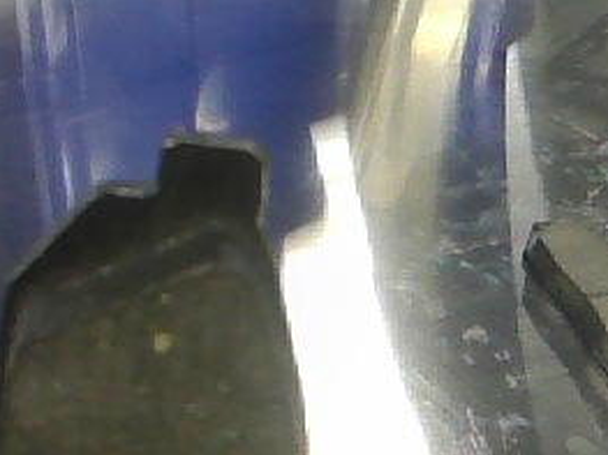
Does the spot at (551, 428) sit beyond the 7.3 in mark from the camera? yes
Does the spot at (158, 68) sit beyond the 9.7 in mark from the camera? yes
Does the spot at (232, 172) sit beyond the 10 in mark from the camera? no
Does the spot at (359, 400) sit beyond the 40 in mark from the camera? no
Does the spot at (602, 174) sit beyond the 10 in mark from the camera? yes
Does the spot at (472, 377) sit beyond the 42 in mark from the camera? no
